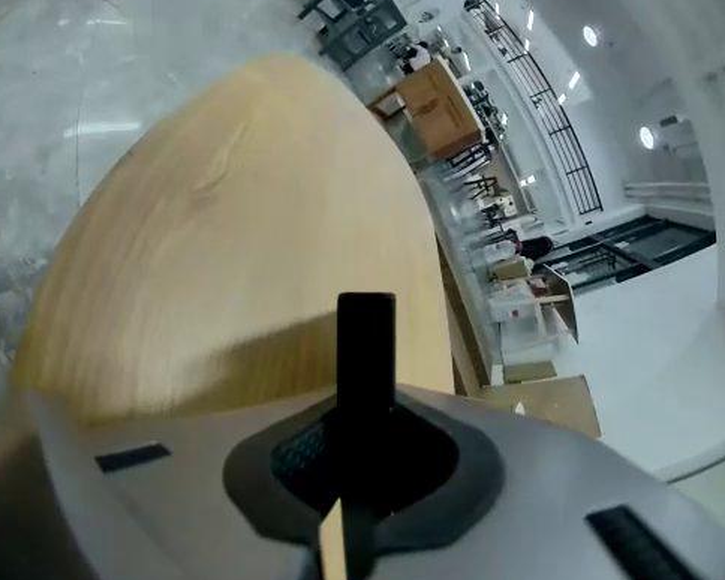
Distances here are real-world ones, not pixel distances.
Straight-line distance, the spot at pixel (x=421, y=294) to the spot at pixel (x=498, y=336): 217.9 cm.
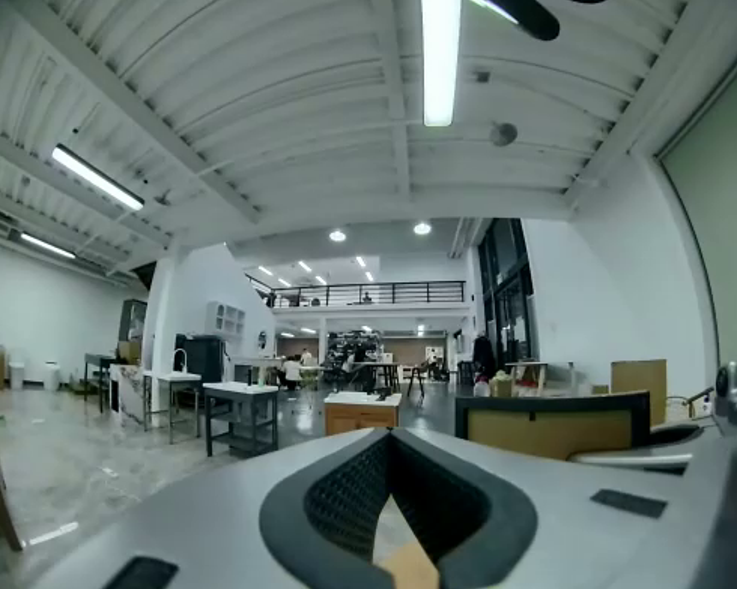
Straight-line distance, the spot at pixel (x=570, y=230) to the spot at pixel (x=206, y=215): 461.7 cm.
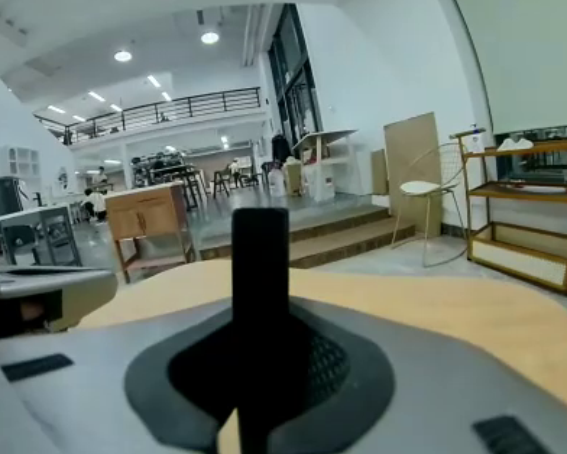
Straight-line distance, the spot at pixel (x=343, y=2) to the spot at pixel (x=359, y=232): 260.5 cm.
